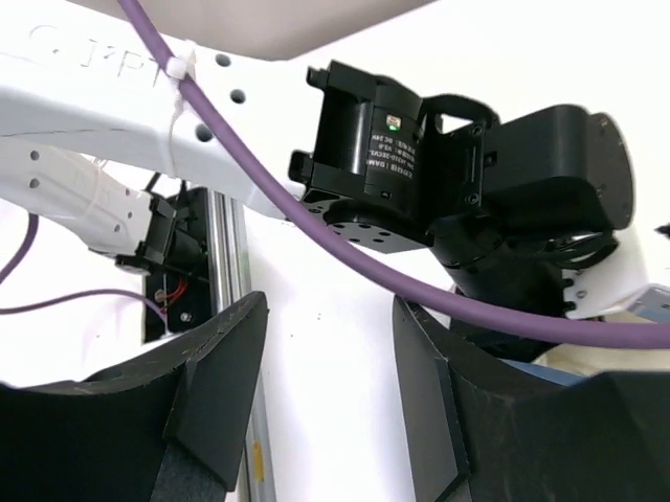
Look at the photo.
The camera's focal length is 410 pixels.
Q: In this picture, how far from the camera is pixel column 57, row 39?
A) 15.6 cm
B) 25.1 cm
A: A) 15.6 cm
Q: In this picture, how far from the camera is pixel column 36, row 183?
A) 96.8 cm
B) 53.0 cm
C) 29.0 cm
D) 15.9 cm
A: C) 29.0 cm
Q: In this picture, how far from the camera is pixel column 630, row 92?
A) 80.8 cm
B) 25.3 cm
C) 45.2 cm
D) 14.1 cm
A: C) 45.2 cm
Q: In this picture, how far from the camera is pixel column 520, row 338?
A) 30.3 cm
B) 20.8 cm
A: A) 30.3 cm
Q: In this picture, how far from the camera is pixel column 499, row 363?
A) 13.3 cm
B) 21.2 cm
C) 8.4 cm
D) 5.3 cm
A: C) 8.4 cm
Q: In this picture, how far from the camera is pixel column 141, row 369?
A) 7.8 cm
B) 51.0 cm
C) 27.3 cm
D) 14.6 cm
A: A) 7.8 cm
